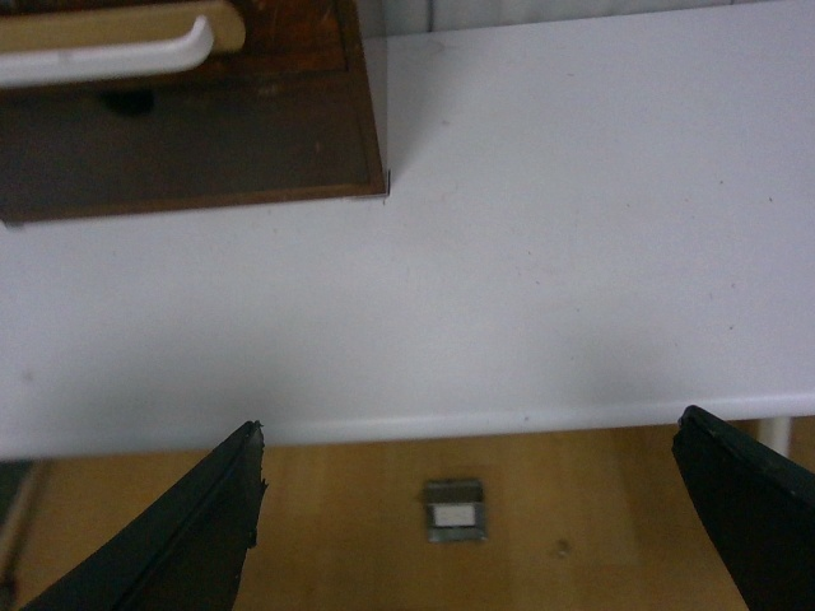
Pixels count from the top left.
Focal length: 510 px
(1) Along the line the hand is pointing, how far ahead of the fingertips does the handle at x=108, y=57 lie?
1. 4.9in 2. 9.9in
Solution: 2.
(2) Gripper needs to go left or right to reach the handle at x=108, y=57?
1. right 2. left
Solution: 2.
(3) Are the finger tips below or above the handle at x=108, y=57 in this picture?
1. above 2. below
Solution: 2.
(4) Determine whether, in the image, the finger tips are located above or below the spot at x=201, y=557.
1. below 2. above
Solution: 2.
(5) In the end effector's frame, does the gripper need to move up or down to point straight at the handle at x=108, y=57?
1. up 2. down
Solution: 1.
